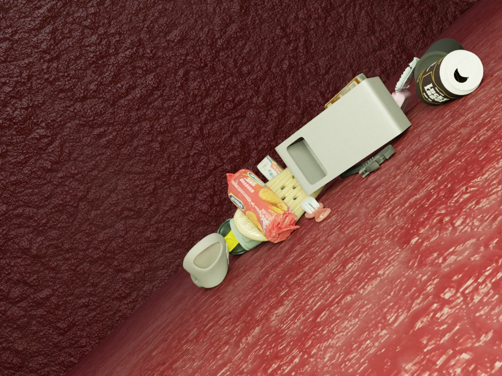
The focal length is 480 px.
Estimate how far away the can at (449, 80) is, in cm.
81.1
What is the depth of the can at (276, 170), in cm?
118.8
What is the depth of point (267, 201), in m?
0.90
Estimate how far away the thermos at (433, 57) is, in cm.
102.6
